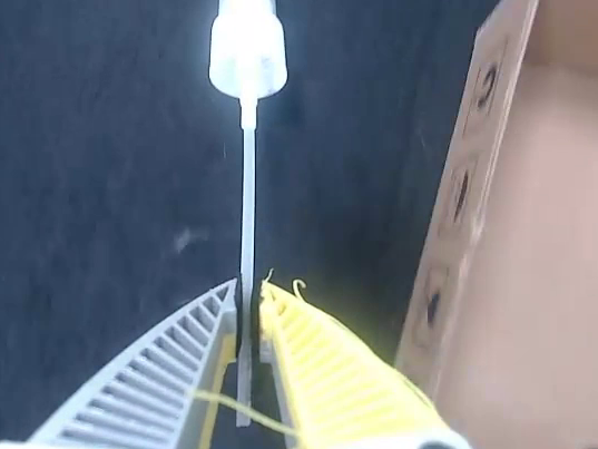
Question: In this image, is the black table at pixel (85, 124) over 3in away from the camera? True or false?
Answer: True

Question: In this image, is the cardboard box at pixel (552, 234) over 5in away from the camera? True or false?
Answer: True

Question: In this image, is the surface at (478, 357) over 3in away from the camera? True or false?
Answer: True

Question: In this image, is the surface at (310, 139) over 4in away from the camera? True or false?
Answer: True

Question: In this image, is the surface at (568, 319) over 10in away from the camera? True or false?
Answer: False

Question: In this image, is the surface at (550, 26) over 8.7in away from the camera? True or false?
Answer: False

